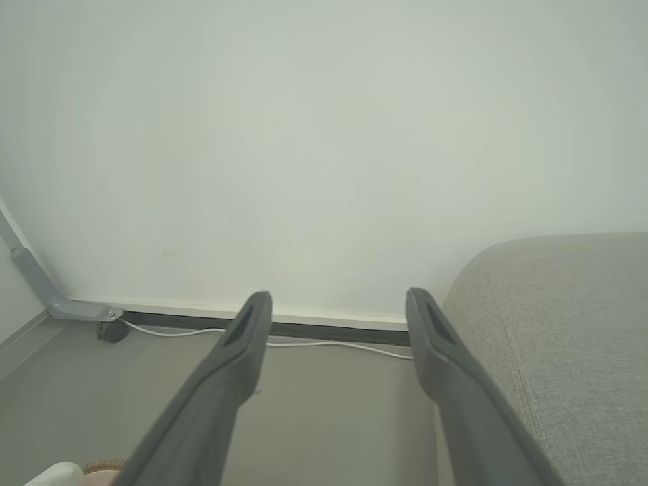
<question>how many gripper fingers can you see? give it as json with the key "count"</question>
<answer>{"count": 2}</answer>
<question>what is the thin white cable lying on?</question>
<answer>the thin white cable is lying on the grey floor.</answer>
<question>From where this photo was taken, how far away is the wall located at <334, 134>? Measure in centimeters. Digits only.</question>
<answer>54.2</answer>
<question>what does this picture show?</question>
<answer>two grey gripper fingers point toward a plain white surface, with a grey floor, a white cable and part of a rounded grey fabric piece of furniture on the right.</answer>
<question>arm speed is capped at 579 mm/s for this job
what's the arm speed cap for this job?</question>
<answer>579 mm/s</answer>
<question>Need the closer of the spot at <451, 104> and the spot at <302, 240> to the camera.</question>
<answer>spot at <451, 104></answer>
